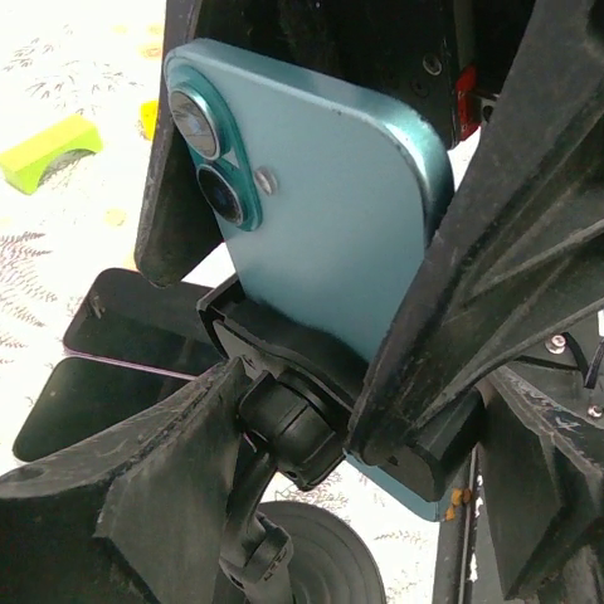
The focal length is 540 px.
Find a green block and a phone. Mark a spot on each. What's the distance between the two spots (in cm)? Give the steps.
Green block: at (71, 135), depth ≈ 43.6 cm
Phone: at (326, 176), depth ≈ 8.9 cm
Difference across the image ≈ 26.7 cm
Depth difference = 43.6 - 8.9 = 34.7 cm
Straight-line distance = √(difference across the image² + depth difference²) = √(26.7² + 34.7²) = 43.8 cm
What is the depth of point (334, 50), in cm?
13.9
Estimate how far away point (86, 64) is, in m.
0.53
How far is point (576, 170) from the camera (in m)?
0.09
